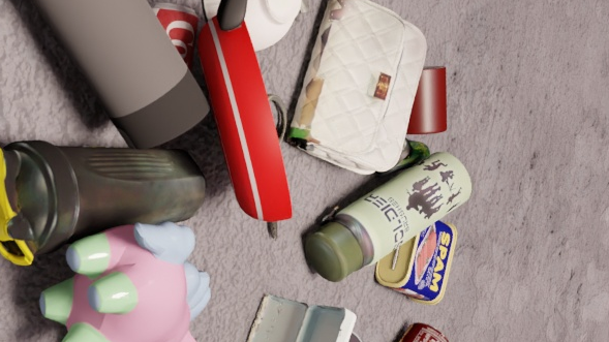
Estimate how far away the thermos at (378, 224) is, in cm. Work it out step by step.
Edge pixels: (309, 266), (466, 167)
Physical size across the view ≈ 22.8 cm
Apparent size = √((466 - 309)² + (266 - 167)²) = 186 px
Focal length ≈ 950 px
Depth = focal length × physical size / apparent size = 950 × 22.8 / 186 = 116.5 cm
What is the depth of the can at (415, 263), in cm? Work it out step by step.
Edge pixels: (434, 223), (433, 304)
Physical size across the view ≈ 10.9 cm
Apparent size = √((434 - 433)² + (304 - 223)²) = 81 px
Depth = focal length × physical size / apparent size = 950 × 10.9 / 81 = 127.8 cm
